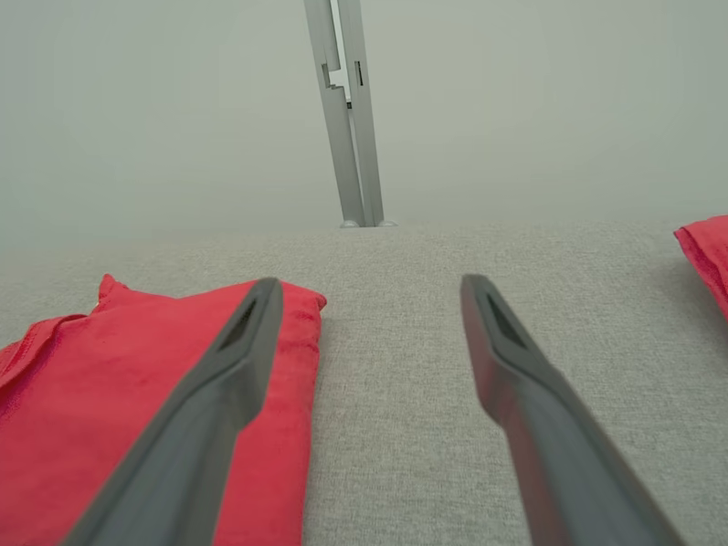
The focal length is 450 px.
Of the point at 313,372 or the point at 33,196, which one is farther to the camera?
the point at 33,196

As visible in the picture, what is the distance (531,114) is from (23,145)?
94.7 cm

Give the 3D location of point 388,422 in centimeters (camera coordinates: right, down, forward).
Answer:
(1.4, 8.1, 25.0)

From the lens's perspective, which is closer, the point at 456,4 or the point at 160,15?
the point at 456,4

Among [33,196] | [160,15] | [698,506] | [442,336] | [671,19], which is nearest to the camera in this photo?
[698,506]

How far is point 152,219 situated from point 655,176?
0.891m

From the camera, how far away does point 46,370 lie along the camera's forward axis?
0.892 feet

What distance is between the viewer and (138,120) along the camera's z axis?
785 mm

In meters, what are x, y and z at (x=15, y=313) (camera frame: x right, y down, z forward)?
(-0.321, 0.038, 0.407)

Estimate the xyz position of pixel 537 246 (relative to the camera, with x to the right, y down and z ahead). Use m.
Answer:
(0.151, -0.023, 0.392)

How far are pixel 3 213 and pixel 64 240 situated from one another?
0.159 m

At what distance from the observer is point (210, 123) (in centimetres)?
76.2

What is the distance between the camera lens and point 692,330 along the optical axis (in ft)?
0.919

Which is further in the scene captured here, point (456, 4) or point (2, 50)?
point (2, 50)

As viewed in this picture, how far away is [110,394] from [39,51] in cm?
80.2

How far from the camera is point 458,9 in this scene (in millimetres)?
600

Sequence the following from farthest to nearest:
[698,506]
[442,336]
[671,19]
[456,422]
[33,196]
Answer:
[33,196] > [671,19] > [442,336] > [456,422] > [698,506]

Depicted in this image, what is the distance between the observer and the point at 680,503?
196 mm

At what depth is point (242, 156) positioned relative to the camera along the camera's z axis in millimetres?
785

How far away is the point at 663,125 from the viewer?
0.631m

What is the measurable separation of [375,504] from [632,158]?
658mm

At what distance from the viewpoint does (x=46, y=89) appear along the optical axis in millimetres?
788

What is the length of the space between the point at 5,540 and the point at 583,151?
0.746 m
